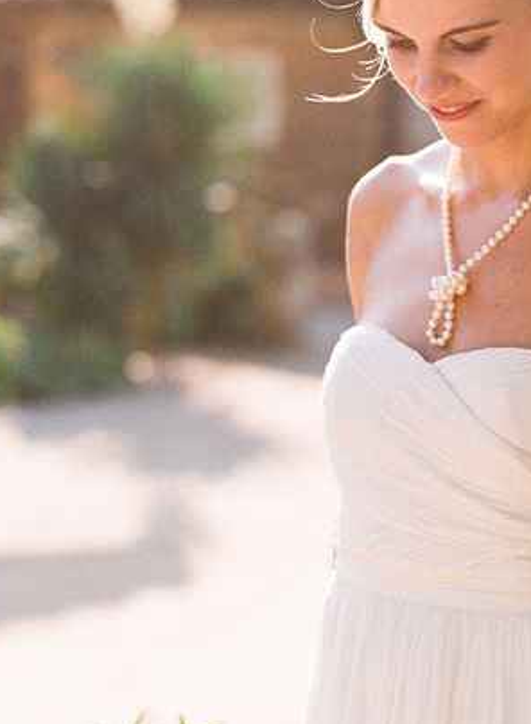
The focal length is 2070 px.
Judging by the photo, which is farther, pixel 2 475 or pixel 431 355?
pixel 2 475

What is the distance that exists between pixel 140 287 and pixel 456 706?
9539 mm

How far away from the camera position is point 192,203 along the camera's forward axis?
11318 mm

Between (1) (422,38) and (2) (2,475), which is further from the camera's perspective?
(2) (2,475)

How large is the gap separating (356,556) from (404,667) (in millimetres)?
133

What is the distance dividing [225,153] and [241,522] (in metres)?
4.25

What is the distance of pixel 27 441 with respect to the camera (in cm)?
929

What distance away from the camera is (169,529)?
7.52m

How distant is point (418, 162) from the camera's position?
2.34 meters

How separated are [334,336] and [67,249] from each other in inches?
99.8

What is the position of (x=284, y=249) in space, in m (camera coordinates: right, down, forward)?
(0.11, -0.69, 12.70)

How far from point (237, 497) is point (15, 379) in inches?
103

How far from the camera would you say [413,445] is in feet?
6.62

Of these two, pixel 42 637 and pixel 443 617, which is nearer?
pixel 443 617

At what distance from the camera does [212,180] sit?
11462 mm

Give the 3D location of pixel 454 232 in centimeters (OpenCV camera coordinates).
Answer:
(19, -13, 213)

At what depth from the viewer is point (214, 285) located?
494 inches

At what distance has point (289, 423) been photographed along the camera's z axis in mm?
9886

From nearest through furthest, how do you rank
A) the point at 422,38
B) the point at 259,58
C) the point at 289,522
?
1. the point at 422,38
2. the point at 289,522
3. the point at 259,58

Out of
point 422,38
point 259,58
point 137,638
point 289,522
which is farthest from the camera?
point 259,58

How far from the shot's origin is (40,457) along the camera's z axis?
8887mm

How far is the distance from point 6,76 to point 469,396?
1690cm

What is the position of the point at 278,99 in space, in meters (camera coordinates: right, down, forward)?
(0.12, -2.27, 17.87)
